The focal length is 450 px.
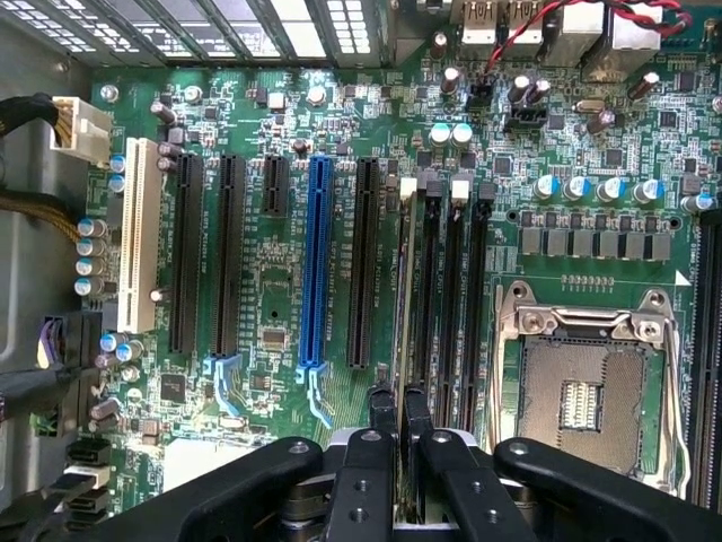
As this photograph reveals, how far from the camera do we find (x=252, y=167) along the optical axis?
203 millimetres

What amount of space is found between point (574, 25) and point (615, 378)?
14.0cm

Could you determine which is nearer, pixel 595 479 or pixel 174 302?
pixel 595 479

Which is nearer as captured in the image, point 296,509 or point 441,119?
point 296,509

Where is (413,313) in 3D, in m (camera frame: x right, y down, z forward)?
(0.023, 0.016, 0.194)

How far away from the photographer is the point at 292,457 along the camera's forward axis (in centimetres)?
9.8

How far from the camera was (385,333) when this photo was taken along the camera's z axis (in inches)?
7.73

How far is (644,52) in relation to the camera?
6.28 inches

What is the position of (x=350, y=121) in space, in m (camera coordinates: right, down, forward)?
(-0.004, -0.069, 0.198)

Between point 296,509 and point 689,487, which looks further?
point 689,487

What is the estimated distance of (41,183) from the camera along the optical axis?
0.643ft

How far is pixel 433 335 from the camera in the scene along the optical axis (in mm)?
192

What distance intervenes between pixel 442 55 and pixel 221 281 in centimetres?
13.8

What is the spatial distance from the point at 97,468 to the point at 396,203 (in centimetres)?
18.6

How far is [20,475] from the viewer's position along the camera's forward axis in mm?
199

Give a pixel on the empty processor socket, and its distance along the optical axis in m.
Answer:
(575, 391), 0.186 m

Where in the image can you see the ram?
[404,281]

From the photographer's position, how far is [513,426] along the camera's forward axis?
0.189m

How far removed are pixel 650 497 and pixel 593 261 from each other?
0.401ft
